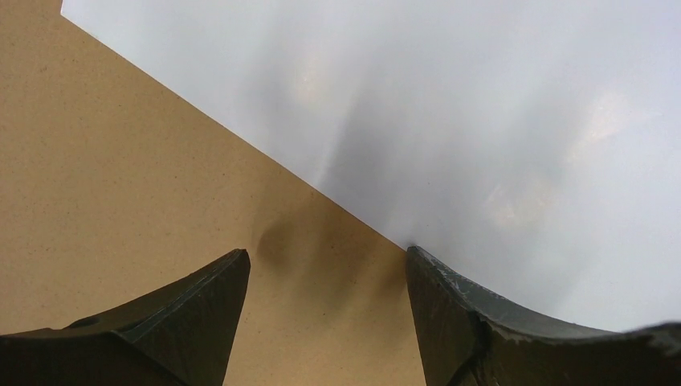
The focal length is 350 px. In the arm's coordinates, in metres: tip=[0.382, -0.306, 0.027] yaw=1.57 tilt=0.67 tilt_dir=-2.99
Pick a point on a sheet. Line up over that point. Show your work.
Sheet: pixel (474, 117)
Where the gripper would land: (330, 249)
Error right in the image ≈ 0.059 m
Error up in the image ≈ 0.058 m
Image right, in the arm's axes = (cos(yaw), sin(yaw)) = (cos(1.57), sin(1.57)) = (0.001, 1.000)
Image up, in the arm's axes = (-sin(yaw), cos(yaw)) = (-1.000, 0.001)
Move = error right · image right + error up · image up = 0.059 · (0.001, 1.000) + 0.058 · (-1.000, 0.001) = (-0.058, 0.059) m
Goal = tip + move = (0.382, -0.306) + (-0.058, 0.059) = (0.324, -0.247) m
Distance to move = √((-0.058)² + 0.059²) = 0.083 m
Lined up before moving (within 0.02 m)? 0.083 ≥ 0.02, so no
